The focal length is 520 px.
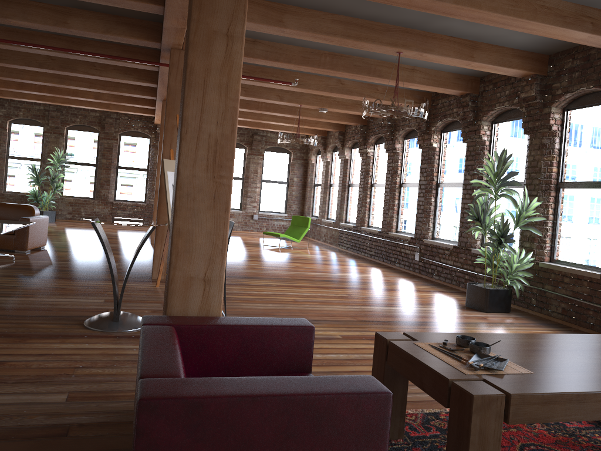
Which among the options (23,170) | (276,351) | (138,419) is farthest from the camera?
(23,170)

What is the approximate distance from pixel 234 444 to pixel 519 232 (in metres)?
6.45

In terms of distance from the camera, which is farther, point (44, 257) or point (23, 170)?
point (23, 170)

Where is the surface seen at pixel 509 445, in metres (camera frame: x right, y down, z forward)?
(1.12, 1.30, 2.78)

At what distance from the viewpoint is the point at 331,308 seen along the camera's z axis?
19.8 ft

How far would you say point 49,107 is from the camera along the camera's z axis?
1488 centimetres

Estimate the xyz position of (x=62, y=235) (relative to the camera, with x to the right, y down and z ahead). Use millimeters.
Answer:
(-5200, 737, 11361)

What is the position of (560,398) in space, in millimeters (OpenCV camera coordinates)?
(1050, 796, 2103)

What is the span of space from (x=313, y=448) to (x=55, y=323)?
3.47m

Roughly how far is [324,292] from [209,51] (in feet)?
16.0

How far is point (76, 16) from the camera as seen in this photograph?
21.5 ft

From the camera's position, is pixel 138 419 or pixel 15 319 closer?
pixel 138 419

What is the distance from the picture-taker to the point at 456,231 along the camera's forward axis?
350 inches

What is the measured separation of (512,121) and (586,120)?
1.40 m

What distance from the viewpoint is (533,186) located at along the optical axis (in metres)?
6.95

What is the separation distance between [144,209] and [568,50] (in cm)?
1242

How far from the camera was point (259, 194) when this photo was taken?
16.8 metres

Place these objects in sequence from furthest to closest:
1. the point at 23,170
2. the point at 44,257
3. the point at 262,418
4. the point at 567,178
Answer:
the point at 23,170
the point at 44,257
the point at 567,178
the point at 262,418

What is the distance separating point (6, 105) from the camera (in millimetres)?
14560

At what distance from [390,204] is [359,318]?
5693mm

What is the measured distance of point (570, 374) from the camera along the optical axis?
2358 millimetres

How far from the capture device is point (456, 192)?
8979 mm
